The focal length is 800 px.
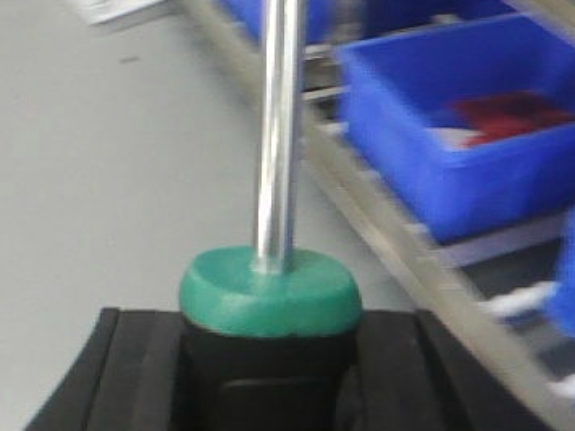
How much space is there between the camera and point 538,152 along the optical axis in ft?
3.76

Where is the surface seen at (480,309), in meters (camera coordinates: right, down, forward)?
(0.254, 0.122, 1.073)

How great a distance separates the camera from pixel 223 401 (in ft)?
0.36

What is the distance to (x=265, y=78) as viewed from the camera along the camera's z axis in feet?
0.38

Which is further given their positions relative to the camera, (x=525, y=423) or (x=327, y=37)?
(x=327, y=37)

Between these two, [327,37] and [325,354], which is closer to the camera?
[325,354]

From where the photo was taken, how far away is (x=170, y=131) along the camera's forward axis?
2043 millimetres

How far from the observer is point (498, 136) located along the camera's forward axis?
4.417 feet

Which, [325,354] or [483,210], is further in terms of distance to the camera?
[483,210]

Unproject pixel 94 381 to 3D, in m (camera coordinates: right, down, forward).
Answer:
(-0.024, 0.020, 0.100)

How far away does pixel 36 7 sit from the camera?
2.62 meters

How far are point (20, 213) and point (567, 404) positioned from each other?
4.260 feet

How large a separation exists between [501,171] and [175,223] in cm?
85.3

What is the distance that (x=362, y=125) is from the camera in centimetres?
128.9

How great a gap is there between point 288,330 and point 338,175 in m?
1.25

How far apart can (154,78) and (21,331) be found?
3.008 feet

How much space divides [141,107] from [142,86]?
0.11 meters

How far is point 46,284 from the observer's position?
1.66 metres

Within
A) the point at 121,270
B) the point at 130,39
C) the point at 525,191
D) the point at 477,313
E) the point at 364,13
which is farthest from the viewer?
the point at 130,39

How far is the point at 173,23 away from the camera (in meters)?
2.47

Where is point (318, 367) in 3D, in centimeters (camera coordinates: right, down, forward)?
(0.4, 2.1, 11.1)

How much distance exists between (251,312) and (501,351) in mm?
1007

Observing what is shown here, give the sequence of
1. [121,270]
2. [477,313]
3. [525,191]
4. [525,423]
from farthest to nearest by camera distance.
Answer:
[121,270] → [525,191] → [477,313] → [525,423]
